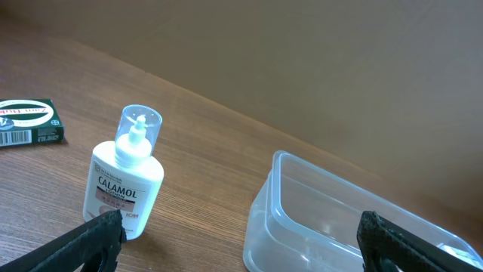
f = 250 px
**Question:** From the camera's view, is it false that the small white Calamol bottle at (126, 172) is to the left of the gripper? Return JSON.
**Answer:** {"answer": "no"}

**Question:** I want to add a text label beside the small white Calamol bottle at (126, 172) on its side facing the gripper. Should it go to the right or left of the small white Calamol bottle at (126, 172)? Return JSON.
**Answer:** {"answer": "right"}

